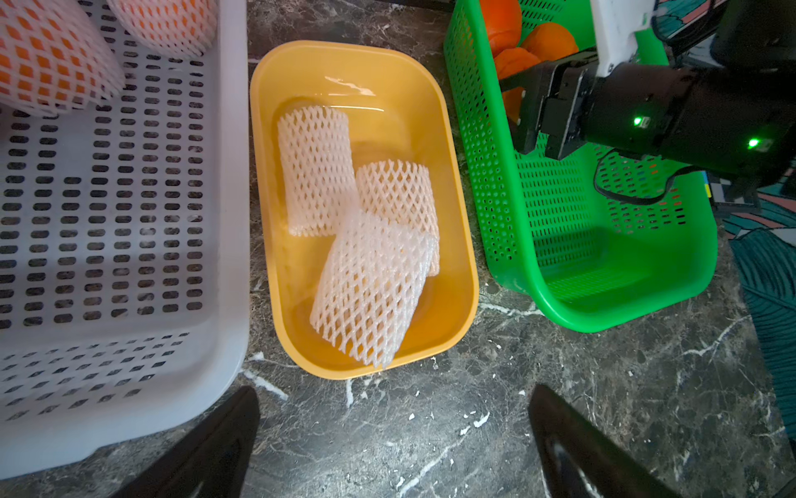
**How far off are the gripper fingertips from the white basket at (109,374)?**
6.7 inches.

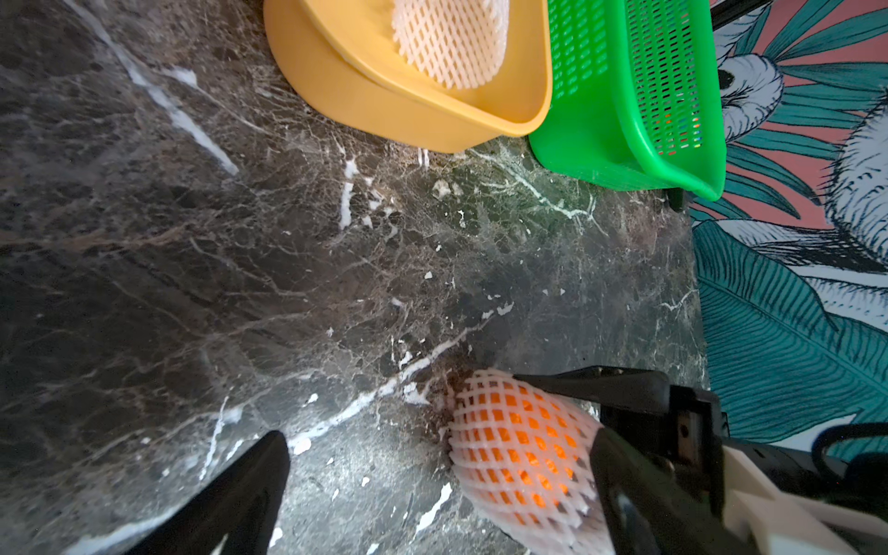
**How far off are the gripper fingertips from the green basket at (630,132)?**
8.1 inches.

